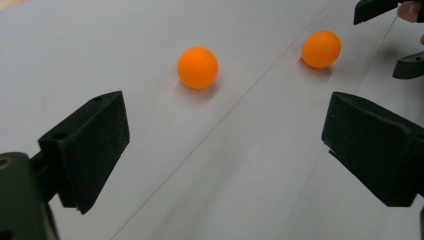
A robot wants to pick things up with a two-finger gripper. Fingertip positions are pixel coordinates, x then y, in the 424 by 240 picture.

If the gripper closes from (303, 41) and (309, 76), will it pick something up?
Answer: Yes

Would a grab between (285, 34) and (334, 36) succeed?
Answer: No

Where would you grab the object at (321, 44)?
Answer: [[290, 47], [339, 71]]

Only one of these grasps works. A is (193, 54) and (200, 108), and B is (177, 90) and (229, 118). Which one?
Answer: A

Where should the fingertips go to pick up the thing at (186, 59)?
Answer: [[167, 76], [226, 80]]

